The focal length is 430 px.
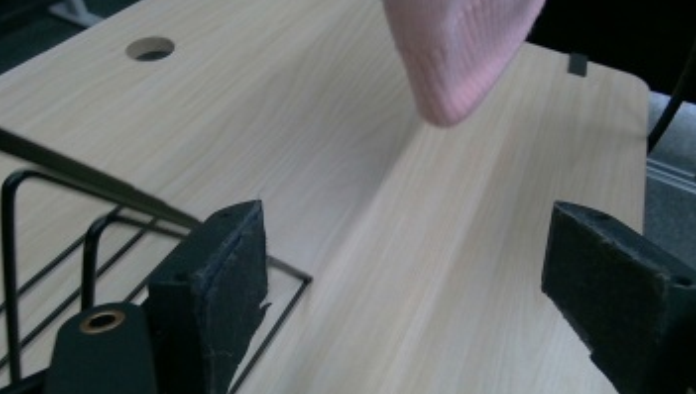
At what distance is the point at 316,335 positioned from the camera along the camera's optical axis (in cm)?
28.1

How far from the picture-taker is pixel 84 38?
0.490 metres

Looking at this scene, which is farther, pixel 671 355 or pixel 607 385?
pixel 607 385

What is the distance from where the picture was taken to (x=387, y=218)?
1.132 ft

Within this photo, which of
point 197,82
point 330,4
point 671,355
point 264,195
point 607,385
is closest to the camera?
point 671,355

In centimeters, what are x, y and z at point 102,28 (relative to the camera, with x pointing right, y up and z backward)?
(-28.0, 19.2, -50.4)

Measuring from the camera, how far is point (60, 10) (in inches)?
67.79

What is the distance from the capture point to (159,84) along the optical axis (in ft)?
1.453

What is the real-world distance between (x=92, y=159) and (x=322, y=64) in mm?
244

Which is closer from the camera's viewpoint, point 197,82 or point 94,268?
point 94,268

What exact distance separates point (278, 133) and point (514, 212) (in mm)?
221

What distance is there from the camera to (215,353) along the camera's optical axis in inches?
2.82

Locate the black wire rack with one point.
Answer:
(50,224)

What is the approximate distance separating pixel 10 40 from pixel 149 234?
1.821 metres

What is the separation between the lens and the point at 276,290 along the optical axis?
0.984 ft

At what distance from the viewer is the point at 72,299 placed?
29.1 centimetres

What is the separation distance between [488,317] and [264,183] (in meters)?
0.205

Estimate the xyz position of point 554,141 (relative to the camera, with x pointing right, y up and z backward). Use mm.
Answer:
(203, 55, -414)
